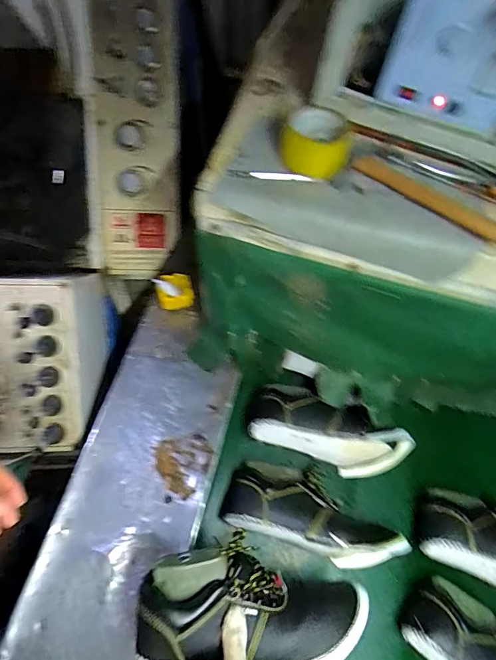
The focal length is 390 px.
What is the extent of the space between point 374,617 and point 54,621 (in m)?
0.496

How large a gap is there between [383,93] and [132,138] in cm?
55.0

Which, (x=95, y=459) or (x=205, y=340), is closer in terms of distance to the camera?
(x=95, y=459)

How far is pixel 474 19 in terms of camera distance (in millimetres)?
475

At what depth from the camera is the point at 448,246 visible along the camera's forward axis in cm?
50.1

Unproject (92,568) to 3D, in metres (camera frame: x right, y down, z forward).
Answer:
(-0.242, 0.370, 0.600)

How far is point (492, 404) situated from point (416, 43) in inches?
25.23

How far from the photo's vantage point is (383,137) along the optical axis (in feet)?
1.893

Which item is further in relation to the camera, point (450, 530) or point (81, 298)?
point (81, 298)

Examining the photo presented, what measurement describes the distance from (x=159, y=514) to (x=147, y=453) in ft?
0.342

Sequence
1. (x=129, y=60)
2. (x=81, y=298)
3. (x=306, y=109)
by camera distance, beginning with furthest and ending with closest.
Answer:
(x=129, y=60) > (x=81, y=298) > (x=306, y=109)

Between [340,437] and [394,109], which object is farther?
[340,437]

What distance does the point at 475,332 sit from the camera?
60.2 cm

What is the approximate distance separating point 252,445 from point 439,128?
61.0 centimetres

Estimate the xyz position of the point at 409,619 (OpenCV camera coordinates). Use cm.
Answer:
(25.6, 45.9, 61.2)

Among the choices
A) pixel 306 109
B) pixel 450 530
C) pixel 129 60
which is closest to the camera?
pixel 306 109

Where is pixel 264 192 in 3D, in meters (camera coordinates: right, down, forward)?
(0.022, -0.190, 0.531)

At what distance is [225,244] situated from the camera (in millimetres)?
582

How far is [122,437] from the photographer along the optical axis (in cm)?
69.9

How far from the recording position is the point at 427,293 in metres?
0.560

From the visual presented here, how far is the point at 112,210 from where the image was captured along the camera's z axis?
906mm

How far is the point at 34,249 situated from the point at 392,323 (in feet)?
2.619

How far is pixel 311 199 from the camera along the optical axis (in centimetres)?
52.9
